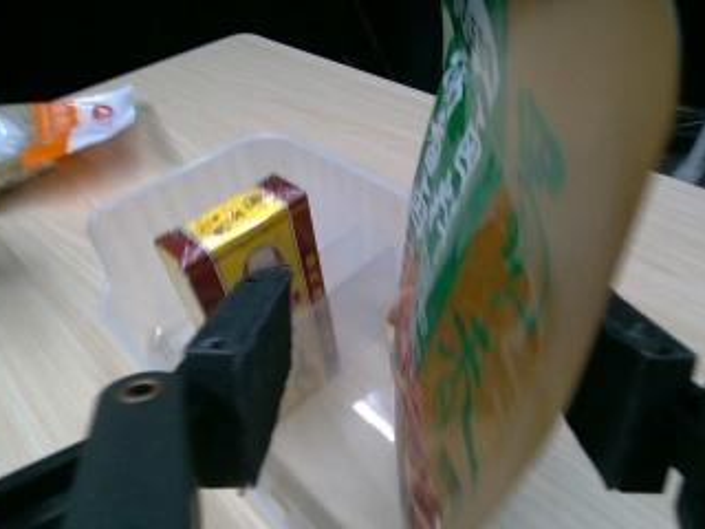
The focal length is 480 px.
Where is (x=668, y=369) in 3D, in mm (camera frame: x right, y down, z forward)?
(45, 15, 66)

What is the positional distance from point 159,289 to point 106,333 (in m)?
0.051

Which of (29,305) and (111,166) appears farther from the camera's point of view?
(111,166)

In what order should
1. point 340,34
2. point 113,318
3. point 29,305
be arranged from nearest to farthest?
1. point 113,318
2. point 29,305
3. point 340,34

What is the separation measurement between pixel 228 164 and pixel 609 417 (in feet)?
0.877

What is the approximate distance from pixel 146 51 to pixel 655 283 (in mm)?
994

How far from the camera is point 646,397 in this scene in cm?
6.8

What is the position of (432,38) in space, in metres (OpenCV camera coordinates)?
(0.235, -0.656, 1.380)

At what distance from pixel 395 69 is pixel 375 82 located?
1092 mm

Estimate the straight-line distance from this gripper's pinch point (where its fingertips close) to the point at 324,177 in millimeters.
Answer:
188

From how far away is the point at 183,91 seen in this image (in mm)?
566

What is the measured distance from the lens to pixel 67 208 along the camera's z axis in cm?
41.7

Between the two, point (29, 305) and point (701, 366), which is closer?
point (701, 366)

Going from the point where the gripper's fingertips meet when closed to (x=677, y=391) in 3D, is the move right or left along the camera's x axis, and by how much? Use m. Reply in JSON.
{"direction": "right", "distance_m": 0.035}

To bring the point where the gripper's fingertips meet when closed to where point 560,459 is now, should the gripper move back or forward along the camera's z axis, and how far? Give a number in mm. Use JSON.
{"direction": "forward", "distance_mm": 125}

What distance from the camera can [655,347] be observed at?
68 millimetres

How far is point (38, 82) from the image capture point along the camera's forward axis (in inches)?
33.44

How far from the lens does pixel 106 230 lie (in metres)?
0.262

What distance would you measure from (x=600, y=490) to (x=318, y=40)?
134.7 centimetres

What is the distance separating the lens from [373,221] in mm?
276

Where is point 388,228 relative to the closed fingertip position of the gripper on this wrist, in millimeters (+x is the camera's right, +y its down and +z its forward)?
(8, -27, 157)

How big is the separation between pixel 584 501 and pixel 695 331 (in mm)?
137

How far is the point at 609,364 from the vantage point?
74 millimetres

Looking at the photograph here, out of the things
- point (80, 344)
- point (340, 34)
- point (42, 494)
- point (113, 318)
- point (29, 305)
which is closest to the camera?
point (42, 494)

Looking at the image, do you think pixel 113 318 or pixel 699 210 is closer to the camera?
pixel 113 318

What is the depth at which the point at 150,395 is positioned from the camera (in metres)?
0.066

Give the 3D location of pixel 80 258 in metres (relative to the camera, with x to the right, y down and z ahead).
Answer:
(-0.207, -0.004, 0.369)
